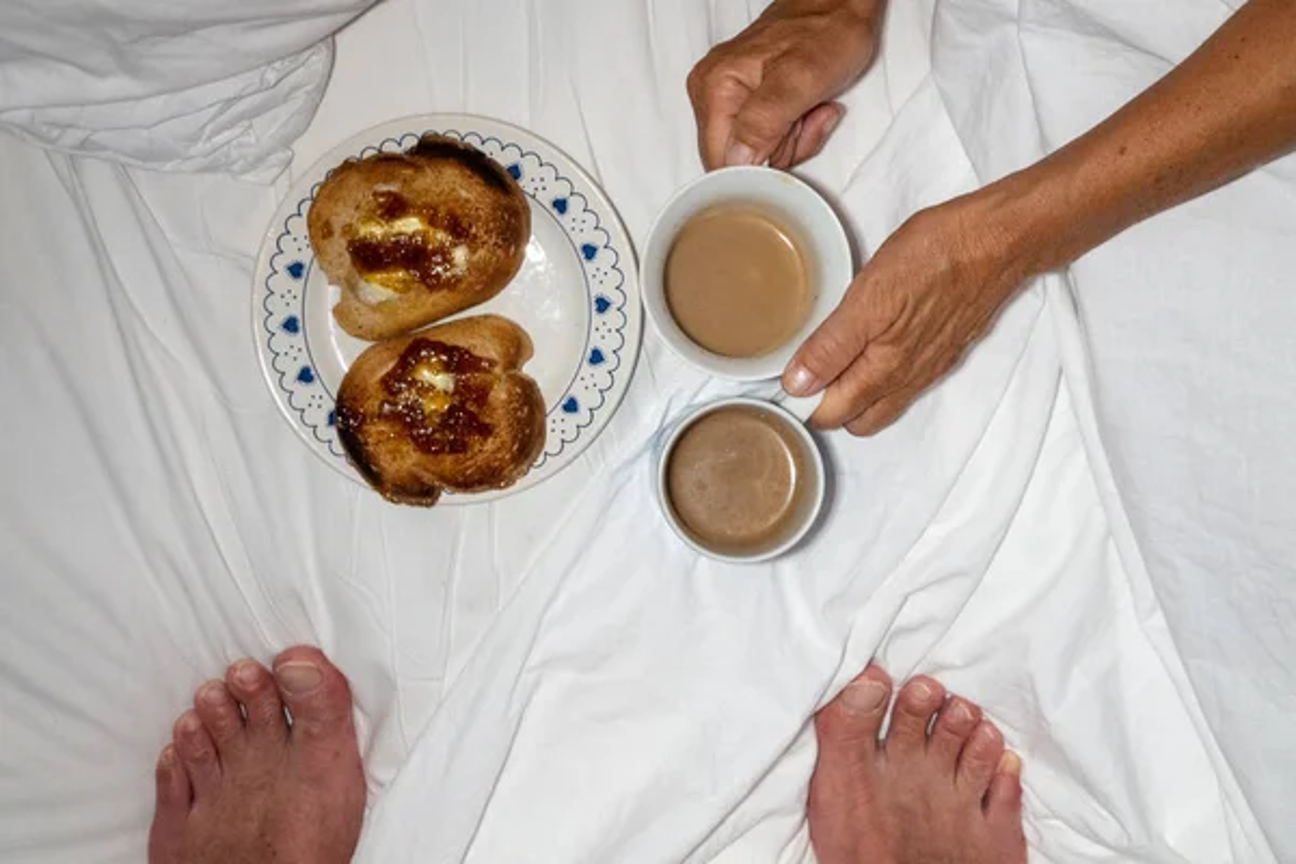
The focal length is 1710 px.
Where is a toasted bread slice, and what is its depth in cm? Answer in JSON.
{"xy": [417, 236], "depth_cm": 88.0}
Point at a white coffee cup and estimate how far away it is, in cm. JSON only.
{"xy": [793, 219], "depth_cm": 85.2}
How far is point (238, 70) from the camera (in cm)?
90.2
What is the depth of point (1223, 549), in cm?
89.3
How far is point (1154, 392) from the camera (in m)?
0.90
